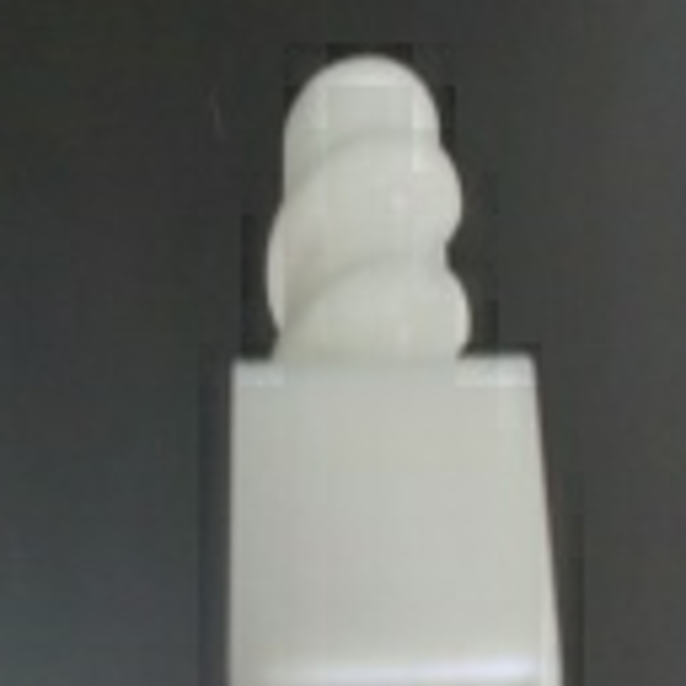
* **distance camera to the spot at (2, 265):** 18.0 cm
* **point-to-point distance the spot at (367, 340)–the spot at (77, 565):** 12.0 cm
* **the spot at (677, 490) → the spot at (131, 383) length:** 12.6 cm
* **real distance the spot at (629, 597) to the spot at (2, 265):** 14.7 cm
* **camera-to-spot at (72, 619) distance:** 18.4 cm
* **how much farther the spot at (629, 597) is than the spot at (367, 340):** 11.4 cm
* **sensor-to-spot at (77, 565) distance:** 18.4 cm
* **measured depth of the spot at (131, 383):** 18.4 cm
